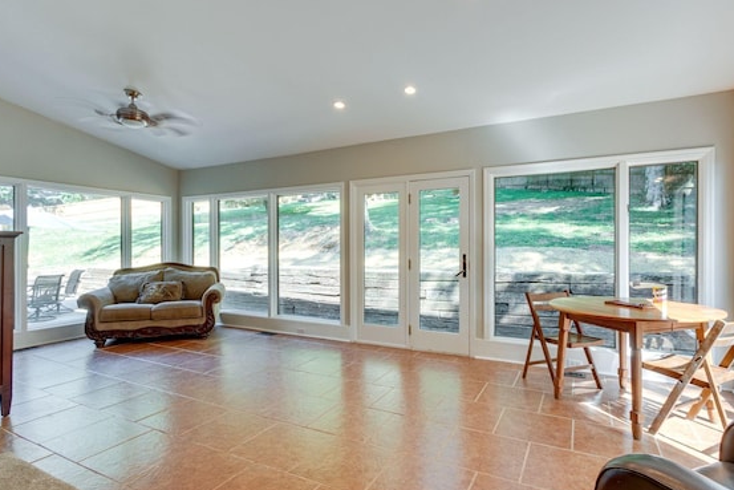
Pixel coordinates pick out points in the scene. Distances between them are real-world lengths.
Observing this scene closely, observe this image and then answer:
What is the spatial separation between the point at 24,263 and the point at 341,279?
3.93 metres

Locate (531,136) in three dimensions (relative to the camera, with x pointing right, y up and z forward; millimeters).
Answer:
(1712, 1125, 3967)

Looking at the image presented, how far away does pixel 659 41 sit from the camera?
2701 mm

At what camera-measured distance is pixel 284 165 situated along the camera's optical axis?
18.6ft

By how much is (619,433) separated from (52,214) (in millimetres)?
6694

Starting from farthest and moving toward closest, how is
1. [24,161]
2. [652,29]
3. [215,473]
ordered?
[24,161] > [652,29] > [215,473]

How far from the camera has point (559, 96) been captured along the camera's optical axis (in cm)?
349

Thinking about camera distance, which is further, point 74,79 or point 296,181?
point 296,181

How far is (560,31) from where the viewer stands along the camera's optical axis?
8.84ft

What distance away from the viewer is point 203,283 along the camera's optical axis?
5.76 meters

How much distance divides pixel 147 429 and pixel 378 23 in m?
3.24

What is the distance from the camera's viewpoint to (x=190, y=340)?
5.23 meters

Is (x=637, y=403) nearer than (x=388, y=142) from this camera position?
Yes

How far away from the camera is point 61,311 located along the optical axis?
5425mm

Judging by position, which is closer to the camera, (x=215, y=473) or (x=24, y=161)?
(x=215, y=473)

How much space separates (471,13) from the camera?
8.64 ft

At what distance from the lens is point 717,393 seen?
7.57ft

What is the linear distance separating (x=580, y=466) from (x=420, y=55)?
3043 mm

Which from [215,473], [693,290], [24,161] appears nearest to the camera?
[215,473]

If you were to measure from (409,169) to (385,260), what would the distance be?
1.16 m

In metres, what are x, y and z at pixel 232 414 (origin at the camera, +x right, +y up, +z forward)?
(-0.97, -1.25, 2.87)

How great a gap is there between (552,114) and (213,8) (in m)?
3.14

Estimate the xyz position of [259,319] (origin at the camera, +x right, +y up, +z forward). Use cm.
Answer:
(-159, -112, 587)
